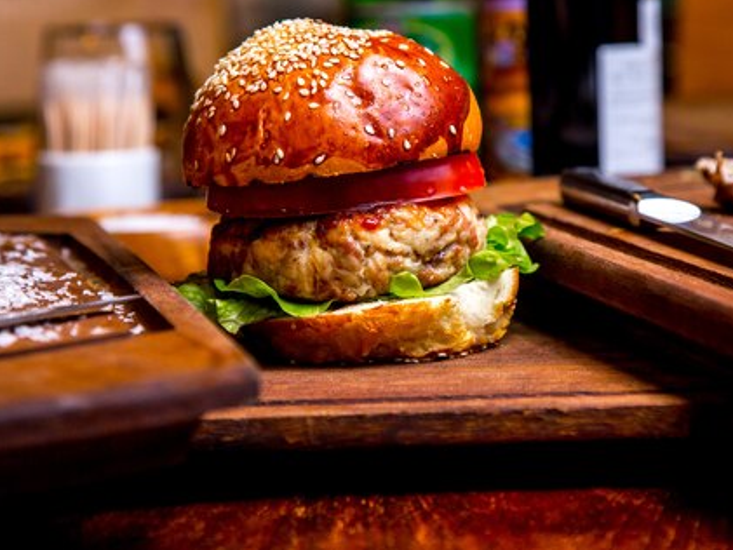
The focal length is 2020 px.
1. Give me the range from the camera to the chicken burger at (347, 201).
702 mm
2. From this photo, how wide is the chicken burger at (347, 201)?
119 mm
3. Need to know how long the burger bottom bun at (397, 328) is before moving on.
88 mm
